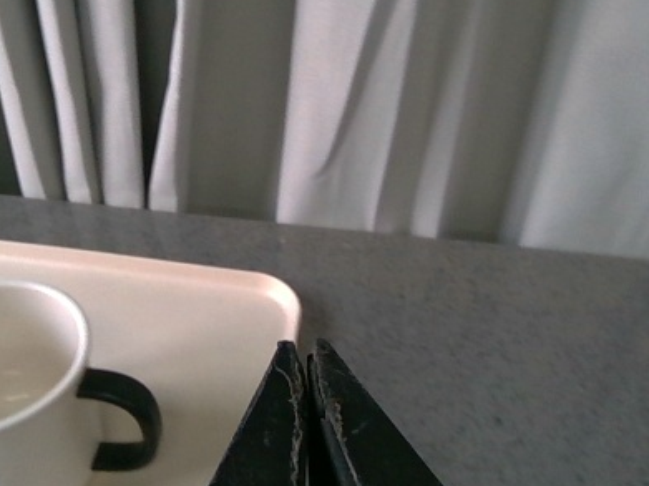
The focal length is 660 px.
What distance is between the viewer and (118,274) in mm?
466

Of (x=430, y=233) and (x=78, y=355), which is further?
(x=430, y=233)

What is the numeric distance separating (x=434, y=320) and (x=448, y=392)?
6.2 centimetres

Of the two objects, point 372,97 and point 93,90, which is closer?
point 372,97

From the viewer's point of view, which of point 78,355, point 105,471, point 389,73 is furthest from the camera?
point 389,73

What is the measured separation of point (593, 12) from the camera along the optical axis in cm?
41.0

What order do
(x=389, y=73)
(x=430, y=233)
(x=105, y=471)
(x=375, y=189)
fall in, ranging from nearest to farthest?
(x=105, y=471) < (x=389, y=73) < (x=375, y=189) < (x=430, y=233)

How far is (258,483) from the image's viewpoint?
0.069 metres

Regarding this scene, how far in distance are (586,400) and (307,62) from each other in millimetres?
268

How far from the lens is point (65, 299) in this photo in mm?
314

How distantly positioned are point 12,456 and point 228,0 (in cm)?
30.7

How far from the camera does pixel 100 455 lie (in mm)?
327

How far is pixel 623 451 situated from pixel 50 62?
0.440 metres

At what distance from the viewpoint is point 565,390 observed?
0.418 m

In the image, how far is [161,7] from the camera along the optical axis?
434mm

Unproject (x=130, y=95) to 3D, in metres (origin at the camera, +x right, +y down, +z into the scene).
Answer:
(-0.141, -0.107, 0.464)

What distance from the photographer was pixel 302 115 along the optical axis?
0.458 meters

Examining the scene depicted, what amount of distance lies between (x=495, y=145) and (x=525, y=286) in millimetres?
104

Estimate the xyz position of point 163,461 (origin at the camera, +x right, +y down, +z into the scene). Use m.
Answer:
(-0.086, 0.117, 0.349)

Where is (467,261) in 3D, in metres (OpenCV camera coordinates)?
(0.106, 0.013, 0.514)

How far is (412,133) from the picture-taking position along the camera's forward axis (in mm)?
465

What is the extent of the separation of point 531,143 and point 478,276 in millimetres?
103

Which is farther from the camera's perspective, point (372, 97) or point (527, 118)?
point (527, 118)
